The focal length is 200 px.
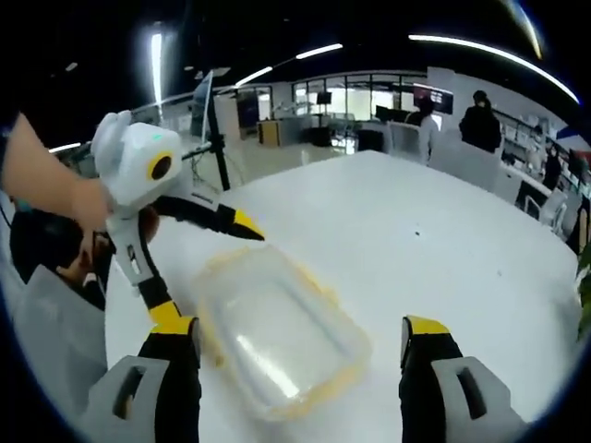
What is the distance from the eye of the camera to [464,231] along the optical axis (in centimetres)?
34.1

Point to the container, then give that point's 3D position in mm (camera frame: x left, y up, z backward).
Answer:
(277,328), at (26, -120, -211)

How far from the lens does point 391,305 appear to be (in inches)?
8.78

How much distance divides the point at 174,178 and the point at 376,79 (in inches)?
208.34

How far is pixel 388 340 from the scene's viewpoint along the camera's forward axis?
18.3 centimetres

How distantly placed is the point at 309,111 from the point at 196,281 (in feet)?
17.528

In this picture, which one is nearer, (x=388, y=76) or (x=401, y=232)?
(x=401, y=232)

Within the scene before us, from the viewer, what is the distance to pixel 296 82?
4416 mm

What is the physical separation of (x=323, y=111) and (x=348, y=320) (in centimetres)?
524.7

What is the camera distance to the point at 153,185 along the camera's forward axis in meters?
0.122

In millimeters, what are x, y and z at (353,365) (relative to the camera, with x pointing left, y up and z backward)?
(-57, -147, -164)

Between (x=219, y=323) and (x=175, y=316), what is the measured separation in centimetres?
11.9

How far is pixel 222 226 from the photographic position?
0.209m

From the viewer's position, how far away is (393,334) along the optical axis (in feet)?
0.614

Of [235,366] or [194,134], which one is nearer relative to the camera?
[235,366]

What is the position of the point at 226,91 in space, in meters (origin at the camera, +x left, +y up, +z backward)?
(1.933, 3.624, -4.012)

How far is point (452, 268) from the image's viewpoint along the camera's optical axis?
0.258 m

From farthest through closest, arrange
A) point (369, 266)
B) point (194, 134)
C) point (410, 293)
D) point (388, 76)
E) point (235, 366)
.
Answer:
point (388, 76)
point (194, 134)
point (369, 266)
point (410, 293)
point (235, 366)
